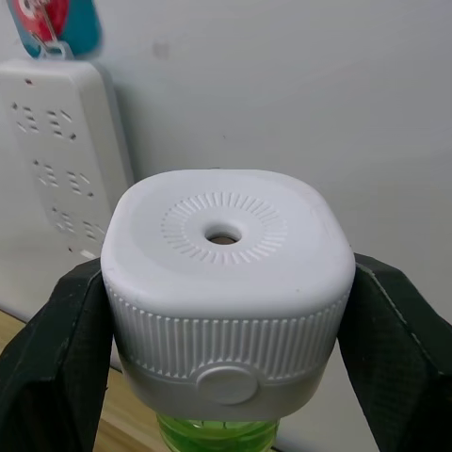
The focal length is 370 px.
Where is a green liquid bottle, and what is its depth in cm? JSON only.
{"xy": [217, 433], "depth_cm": 9.3}
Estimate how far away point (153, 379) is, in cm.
8.0
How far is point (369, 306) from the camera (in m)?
0.075
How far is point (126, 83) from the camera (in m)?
0.250
